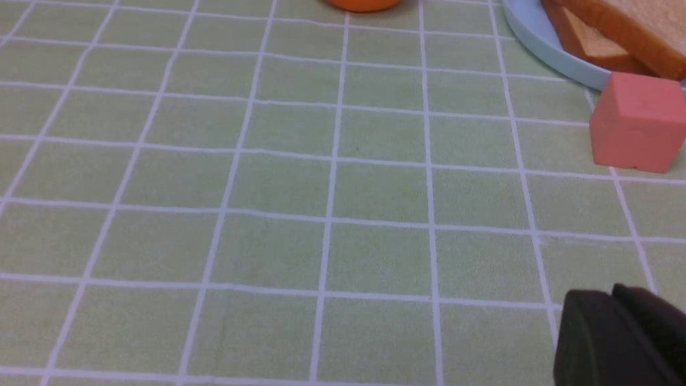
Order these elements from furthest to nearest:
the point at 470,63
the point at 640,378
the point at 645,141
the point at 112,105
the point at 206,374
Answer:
1. the point at 470,63
2. the point at 112,105
3. the point at 645,141
4. the point at 206,374
5. the point at 640,378

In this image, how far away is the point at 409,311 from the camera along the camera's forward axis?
0.250 metres

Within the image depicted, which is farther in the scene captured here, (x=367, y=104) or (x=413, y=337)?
(x=367, y=104)

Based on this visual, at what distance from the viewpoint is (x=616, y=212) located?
0.952 ft

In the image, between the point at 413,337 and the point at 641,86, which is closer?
the point at 413,337

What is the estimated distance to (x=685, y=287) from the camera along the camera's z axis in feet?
0.863

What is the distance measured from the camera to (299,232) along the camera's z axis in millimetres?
275

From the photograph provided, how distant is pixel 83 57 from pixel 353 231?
0.631 feet

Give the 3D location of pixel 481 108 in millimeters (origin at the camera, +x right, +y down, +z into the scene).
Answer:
(78, -47, 336)

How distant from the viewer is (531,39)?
0.360 m

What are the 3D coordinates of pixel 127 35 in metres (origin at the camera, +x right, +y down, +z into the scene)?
(-0.127, -0.093, 0.366)

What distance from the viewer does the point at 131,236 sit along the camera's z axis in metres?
0.271

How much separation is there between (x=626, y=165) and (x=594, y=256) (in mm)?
65

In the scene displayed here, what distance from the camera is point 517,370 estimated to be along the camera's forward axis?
235 mm

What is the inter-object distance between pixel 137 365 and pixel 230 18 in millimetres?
229

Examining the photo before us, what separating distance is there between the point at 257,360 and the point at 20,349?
0.087 metres

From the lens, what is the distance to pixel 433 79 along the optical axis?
0.352 meters

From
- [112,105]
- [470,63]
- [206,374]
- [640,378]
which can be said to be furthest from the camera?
[470,63]

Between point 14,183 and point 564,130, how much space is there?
0.275m

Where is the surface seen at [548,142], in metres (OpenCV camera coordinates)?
(0.110, -0.027, 0.321)

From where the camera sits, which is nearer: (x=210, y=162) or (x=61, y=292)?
(x=61, y=292)

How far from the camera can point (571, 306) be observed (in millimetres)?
109
